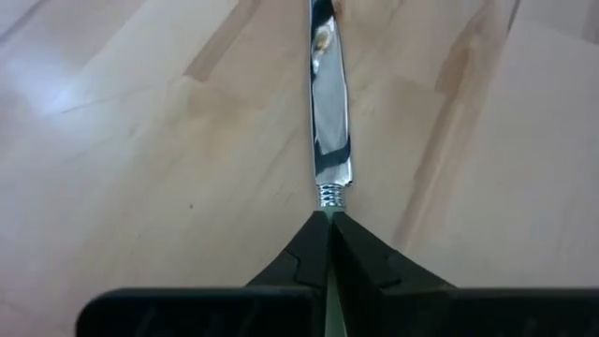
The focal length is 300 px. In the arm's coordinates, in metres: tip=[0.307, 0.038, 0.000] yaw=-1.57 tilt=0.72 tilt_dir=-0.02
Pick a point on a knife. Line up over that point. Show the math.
Knife: pixel (327, 111)
Where the gripper would land: (327, 230)
Gap right in the picture ≈ 0.001 m
Gap up in the picture ≈ 0.050 m
Picture right, in the arm's axes = (cos(yaw), sin(yaw)) = (cos(-1.57), sin(-1.57)) = (0.001, -1.000)
Picture up, in the arm's axes = (-sin(yaw), cos(yaw)) = (1.000, 0.001)
Move = gap right · picture right + gap up · picture up = 0.001 · (0.001, -1.000) + 0.050 · (1.000, 0.001) = (0.050, -0.001) m
Target = tip + move = (0.307, 0.038) + (0.050, -0.001) = (0.357, 0.037) m
Length of the move = √(0.050² + (-0.001)²) = 0.050 m
Lined up before moving (within 0.02 m)? 0.050 ≥ 0.02, so no
